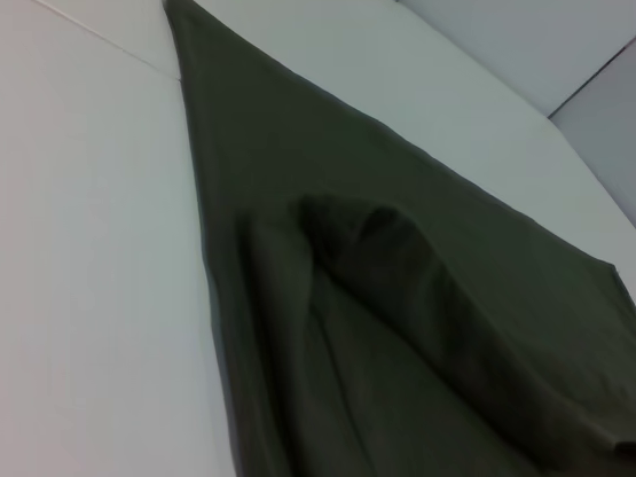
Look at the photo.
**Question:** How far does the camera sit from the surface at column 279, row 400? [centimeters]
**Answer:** approximately 23.9 cm

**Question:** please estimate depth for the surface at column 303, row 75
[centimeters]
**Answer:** approximately 51.9 cm

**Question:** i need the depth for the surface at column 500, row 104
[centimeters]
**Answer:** approximately 101.8 cm

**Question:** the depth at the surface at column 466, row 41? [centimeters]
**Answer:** approximately 110.3 cm

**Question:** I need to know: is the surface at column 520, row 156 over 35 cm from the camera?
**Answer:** yes

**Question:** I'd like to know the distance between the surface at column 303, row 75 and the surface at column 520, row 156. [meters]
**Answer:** approximately 0.430 m

